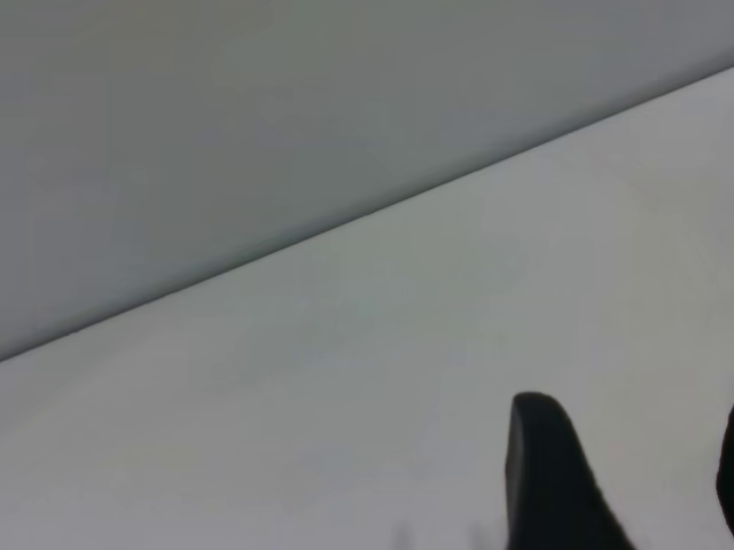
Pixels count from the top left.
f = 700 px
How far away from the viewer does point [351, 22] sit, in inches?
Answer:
Approximately 14.8 inches
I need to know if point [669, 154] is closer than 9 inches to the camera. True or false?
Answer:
False
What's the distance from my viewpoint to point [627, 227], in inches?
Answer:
Approximately 18.9 inches
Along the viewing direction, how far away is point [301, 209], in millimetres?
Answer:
Approximately 490 millimetres
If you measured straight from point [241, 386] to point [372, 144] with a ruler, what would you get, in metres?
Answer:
Approximately 0.180 metres
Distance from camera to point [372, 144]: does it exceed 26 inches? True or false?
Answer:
False
